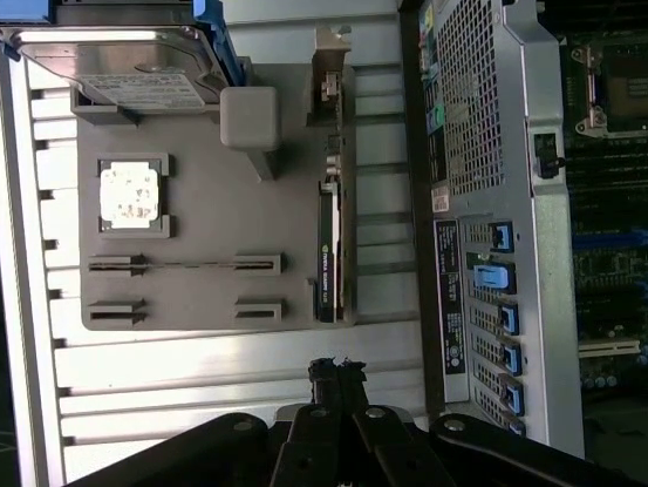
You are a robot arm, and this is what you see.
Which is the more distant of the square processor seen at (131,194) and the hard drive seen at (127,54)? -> the square processor
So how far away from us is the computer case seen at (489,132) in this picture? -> about 24.7 cm
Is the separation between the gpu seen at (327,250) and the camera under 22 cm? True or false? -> false
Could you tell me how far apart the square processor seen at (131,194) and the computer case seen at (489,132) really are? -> about 25.2 cm
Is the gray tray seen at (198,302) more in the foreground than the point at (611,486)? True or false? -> false
